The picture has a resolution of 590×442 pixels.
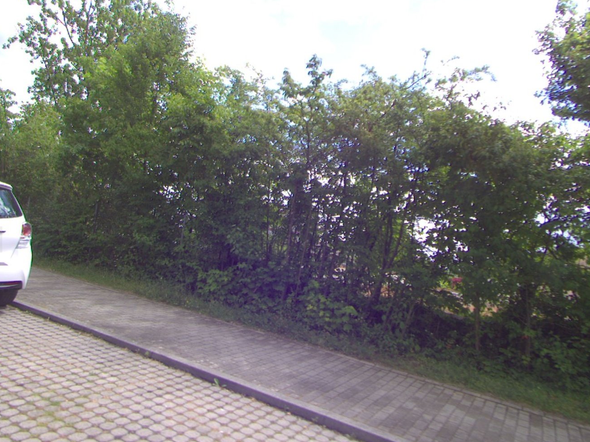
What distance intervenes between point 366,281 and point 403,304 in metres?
0.69

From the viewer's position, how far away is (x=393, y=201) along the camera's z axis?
289 inches

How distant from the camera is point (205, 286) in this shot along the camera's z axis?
8062 millimetres

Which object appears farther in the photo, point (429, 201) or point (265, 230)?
point (265, 230)

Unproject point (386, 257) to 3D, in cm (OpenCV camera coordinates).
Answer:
(144, 55, 698)

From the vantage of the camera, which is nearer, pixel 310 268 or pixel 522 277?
pixel 522 277

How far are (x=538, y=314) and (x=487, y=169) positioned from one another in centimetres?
211

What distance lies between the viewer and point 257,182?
8064 mm

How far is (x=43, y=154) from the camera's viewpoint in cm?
1192

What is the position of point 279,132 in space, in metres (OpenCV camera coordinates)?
(-0.26, -1.44, 7.48)

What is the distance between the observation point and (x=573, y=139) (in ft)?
21.5

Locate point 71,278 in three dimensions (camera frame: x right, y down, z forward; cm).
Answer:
(-421, 105, 835)

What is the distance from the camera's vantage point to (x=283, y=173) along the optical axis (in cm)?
759

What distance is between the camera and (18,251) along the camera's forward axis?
541 cm

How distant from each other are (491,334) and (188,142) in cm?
570

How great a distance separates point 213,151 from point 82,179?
4.36 m

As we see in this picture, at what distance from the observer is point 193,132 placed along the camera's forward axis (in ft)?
27.9

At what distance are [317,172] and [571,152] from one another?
4.30 meters

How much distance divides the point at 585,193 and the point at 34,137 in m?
12.5

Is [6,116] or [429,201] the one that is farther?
[6,116]

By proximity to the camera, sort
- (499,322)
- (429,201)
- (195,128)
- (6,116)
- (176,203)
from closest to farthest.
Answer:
1. (499,322)
2. (429,201)
3. (195,128)
4. (176,203)
5. (6,116)

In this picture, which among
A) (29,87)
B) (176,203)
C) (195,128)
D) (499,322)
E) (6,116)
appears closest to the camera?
(499,322)

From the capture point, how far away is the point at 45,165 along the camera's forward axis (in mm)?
11807
